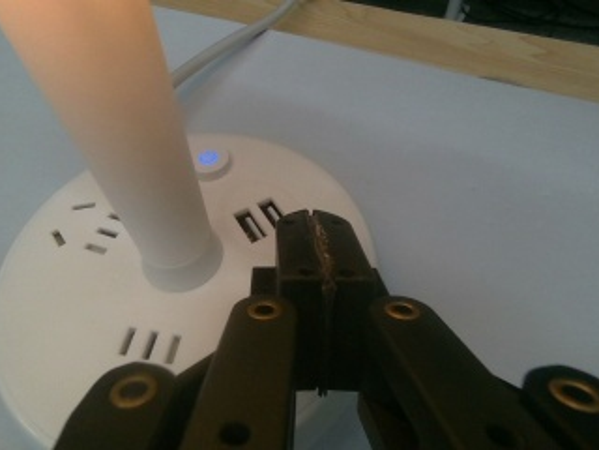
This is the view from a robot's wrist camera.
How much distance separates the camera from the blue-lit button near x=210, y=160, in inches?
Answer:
From the viewpoint of this photo, the blue-lit button near x=210, y=160 is 5.6 in away.
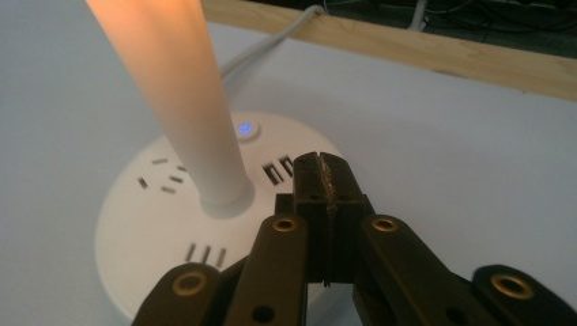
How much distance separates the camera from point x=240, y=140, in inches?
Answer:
From the viewpoint of this photo, point x=240, y=140 is 5.9 in away.
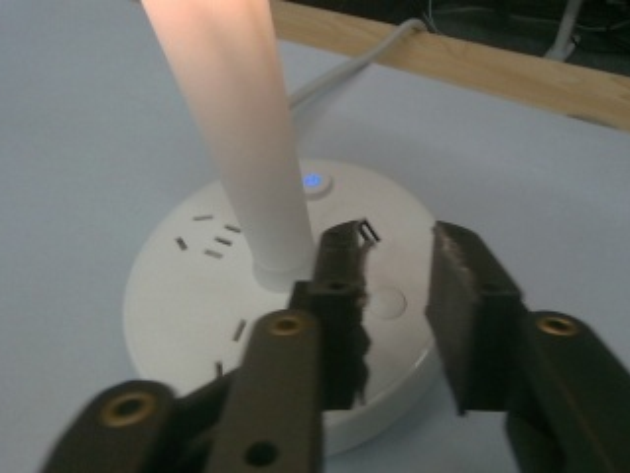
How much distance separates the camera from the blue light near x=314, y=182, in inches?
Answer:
From the viewpoint of this photo, the blue light near x=314, y=182 is 6.8 in away.
